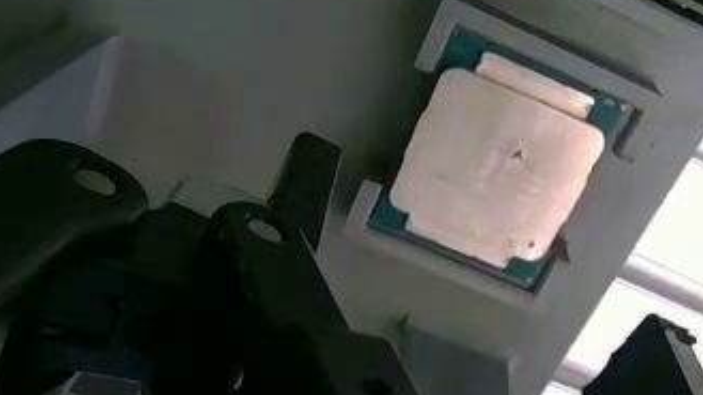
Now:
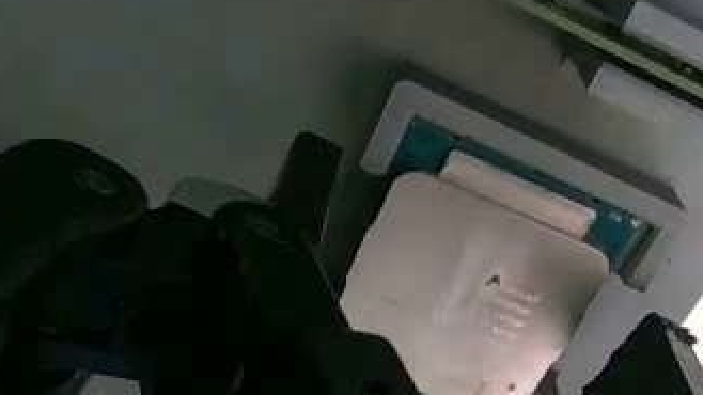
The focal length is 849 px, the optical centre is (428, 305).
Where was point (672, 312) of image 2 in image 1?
[656, 188]
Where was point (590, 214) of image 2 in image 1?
[590, 101]
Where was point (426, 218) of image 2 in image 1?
[464, 106]
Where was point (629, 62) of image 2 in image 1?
out of view
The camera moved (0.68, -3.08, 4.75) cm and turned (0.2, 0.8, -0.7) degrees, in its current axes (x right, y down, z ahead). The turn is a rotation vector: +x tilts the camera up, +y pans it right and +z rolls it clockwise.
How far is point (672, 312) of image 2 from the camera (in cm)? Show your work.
Same point in image 1: (656, 188)
Lens distortion: small
With the camera's turn undone = (656, 188) rotated by (-0.2, -0.8, 0.7) degrees = (645, 194)
Shift in y = 194 − 312 = -118 px
Pixels from centre = 194 − 305 = -111 px
Depth = (focal length × move down − pixels from centre × move ahead) ÷ shift = (849 × (-3.08) − (-111) × 4.75) ÷ (-118) = (-2614.92 − (-527.25)) ÷ (-118) = -2087.67 ÷ (-118) = 17.7 cm
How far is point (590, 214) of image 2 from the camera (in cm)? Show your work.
Same point in image 1: (590, 101)
Lens distortion: small
With the camera's turn undone = (590, 101) rotated by (-0.2, -0.8, 0.7) degrees = (580, 107)
Shift in y = 107 − 214 = -107 px
Pixels from centre = 107 − 305 = -198 px
Depth = (focal length × move down − pixels from centre × move ahead) ÷ shift = (849 × (-3.08) − (-198) × 4.75) ÷ (-107) = (-2614.92 − (-940.5)) ÷ (-107) = -1674.42 ÷ (-107) = 15.6 cm
